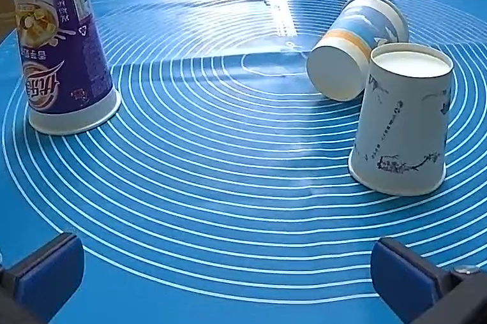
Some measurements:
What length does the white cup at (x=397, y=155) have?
9.5cm or so.
